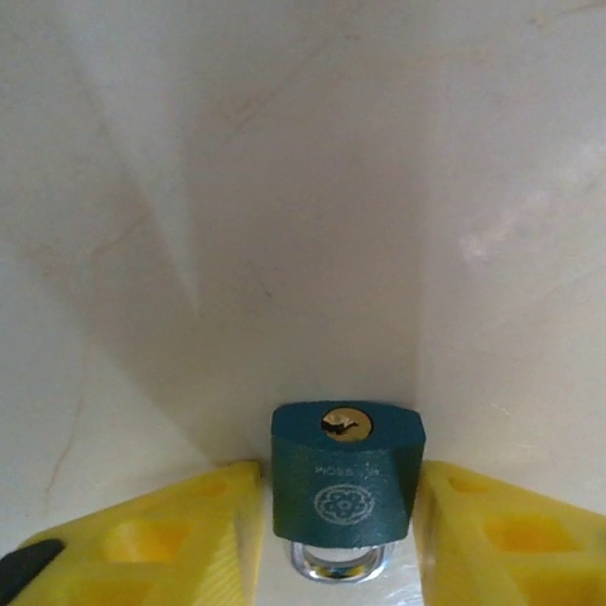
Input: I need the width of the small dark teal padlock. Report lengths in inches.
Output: 0.9 inches
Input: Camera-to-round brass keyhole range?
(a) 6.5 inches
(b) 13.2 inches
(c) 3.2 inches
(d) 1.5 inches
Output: c
